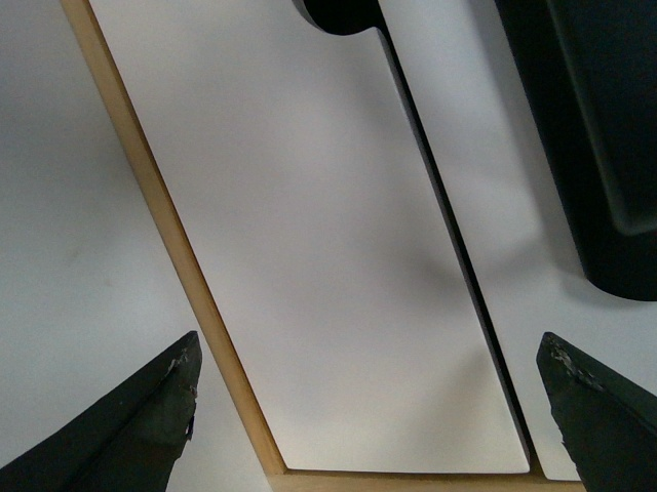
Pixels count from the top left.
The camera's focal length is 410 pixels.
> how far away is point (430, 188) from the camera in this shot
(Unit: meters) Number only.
0.111
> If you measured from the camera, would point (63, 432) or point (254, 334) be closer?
point (63, 432)
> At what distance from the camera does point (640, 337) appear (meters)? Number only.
0.097
